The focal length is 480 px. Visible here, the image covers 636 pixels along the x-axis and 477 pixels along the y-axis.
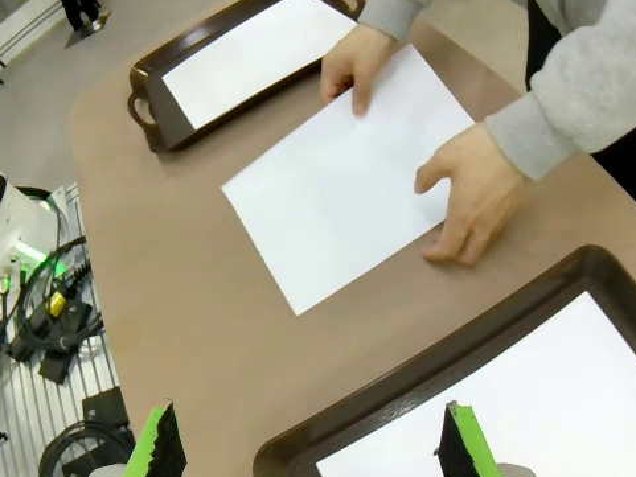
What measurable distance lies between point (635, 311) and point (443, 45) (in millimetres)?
437

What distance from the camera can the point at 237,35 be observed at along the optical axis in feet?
2.55

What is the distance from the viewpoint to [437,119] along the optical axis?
0.56 metres

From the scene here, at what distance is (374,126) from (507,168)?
0.771 ft

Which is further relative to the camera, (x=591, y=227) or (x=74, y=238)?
(x=74, y=238)

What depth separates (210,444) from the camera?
0.44 meters

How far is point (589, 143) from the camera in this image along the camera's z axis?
33.5cm

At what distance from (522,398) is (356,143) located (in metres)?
0.35

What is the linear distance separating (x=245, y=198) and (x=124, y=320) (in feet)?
0.69

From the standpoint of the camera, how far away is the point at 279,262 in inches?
20.56

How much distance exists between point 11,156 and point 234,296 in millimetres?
2796

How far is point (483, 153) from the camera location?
384mm

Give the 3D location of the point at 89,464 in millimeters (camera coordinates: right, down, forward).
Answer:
(-344, 334, 601)

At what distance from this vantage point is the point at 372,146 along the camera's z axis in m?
0.57

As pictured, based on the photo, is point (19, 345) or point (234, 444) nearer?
point (234, 444)

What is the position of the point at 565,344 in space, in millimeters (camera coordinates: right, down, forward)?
(224, 92, 385)

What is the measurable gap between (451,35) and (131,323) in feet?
6.18

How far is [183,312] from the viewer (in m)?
0.53

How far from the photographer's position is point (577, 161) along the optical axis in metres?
0.48

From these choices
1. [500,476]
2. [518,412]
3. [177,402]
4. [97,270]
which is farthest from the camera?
[97,270]

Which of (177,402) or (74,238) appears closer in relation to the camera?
(177,402)

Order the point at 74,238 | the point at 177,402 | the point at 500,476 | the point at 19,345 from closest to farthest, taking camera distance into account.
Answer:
the point at 500,476 < the point at 177,402 < the point at 19,345 < the point at 74,238

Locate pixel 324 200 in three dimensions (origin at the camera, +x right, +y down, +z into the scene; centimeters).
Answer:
(0.8, -4.4, 54.7)
